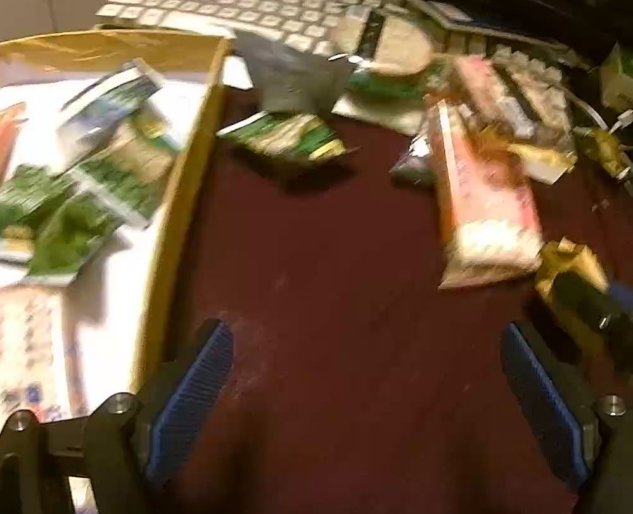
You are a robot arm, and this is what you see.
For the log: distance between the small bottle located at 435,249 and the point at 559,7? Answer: I'd need a view that shows the small bottle, and this one doesn't.
Give a pixel on a small green packet, and its distance along the optical axis in inches. Answer: 285,133, 8.2in
